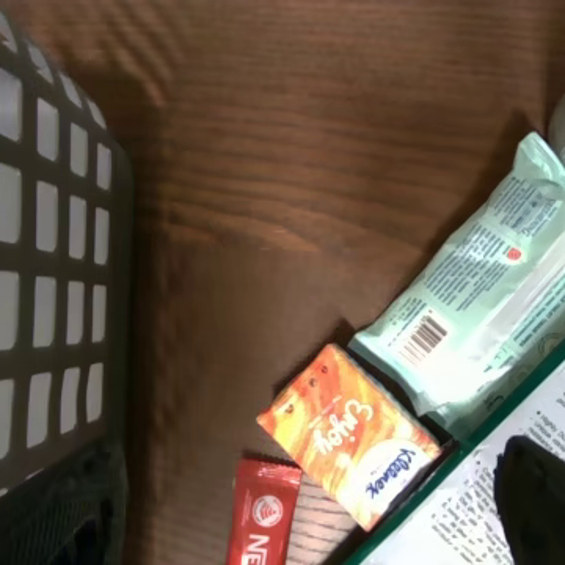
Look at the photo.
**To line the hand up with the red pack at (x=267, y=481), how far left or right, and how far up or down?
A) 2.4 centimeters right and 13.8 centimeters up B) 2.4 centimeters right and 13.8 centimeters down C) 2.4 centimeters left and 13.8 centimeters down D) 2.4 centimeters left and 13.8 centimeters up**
C) 2.4 centimeters left and 13.8 centimeters down

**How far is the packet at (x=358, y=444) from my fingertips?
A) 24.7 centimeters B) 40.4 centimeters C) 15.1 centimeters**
C) 15.1 centimeters

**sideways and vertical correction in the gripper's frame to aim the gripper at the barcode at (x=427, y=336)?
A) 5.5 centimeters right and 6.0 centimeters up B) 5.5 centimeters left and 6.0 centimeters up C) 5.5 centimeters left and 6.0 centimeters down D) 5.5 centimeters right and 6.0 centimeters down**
D) 5.5 centimeters right and 6.0 centimeters down

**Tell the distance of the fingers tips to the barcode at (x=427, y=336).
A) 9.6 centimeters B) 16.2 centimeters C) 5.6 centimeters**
B) 16.2 centimeters

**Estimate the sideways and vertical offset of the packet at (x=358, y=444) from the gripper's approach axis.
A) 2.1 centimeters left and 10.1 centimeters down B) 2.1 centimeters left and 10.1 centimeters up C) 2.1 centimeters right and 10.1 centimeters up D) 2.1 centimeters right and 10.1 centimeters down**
D) 2.1 centimeters right and 10.1 centimeters down

